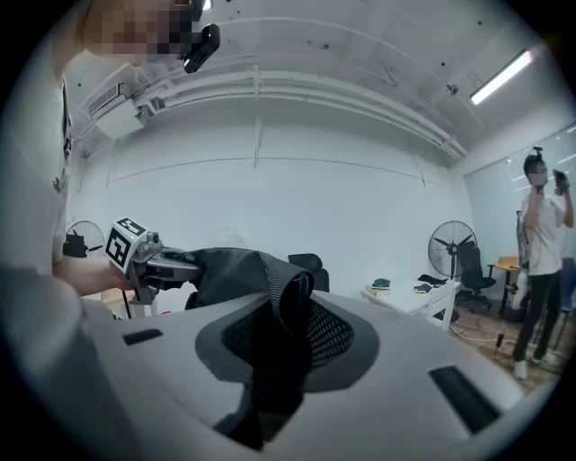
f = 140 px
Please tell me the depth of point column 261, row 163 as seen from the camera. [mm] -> ~1373 mm
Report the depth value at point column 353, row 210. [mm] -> ~1406 mm
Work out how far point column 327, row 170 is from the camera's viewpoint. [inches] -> ~56.6 in
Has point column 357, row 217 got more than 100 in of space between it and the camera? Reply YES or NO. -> NO
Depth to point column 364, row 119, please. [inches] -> ~64.9 in
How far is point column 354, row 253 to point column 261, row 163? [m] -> ~1.380 m
